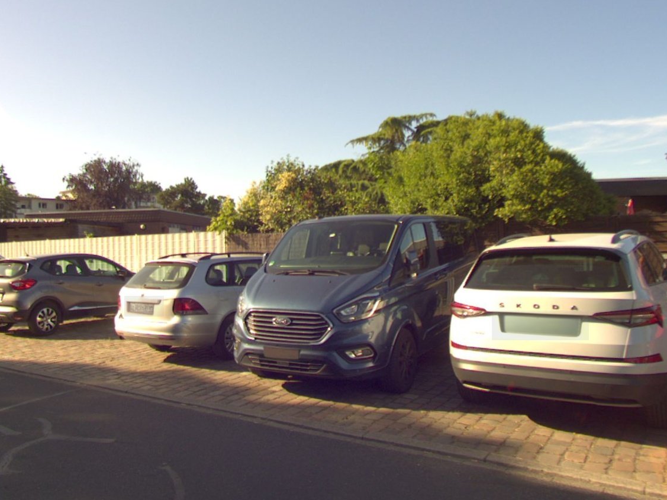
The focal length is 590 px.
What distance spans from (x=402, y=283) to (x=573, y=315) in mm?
2072

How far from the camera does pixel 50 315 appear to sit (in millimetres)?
10820

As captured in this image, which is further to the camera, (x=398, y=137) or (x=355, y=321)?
(x=398, y=137)

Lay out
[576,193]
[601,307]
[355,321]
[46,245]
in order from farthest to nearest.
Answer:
[46,245], [576,193], [355,321], [601,307]

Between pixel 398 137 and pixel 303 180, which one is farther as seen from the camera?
pixel 398 137

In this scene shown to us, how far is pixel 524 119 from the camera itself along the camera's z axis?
1265 cm

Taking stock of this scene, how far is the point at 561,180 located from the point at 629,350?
6.98 metres

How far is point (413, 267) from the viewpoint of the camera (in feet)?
21.8

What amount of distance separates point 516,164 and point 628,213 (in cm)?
201

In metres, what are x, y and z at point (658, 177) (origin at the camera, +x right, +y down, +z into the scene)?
(10.30, -2.26, 20.57)

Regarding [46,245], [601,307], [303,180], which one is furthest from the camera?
[46,245]

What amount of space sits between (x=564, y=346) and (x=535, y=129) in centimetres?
837

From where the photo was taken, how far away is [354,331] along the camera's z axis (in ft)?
19.4

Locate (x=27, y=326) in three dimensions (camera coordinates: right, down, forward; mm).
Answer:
(-5736, 1402, 10450)

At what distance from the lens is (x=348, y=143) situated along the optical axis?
20.6 metres

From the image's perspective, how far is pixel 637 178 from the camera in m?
20.7

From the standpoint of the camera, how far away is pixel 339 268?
652 cm

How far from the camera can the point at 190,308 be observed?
7.72 metres

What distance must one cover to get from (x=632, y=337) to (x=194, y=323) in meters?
5.02

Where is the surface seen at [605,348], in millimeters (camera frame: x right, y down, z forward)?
(2042, 732, 4823)

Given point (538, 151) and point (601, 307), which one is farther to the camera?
point (538, 151)

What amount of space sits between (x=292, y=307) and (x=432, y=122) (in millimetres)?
16107

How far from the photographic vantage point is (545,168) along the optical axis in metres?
11.2
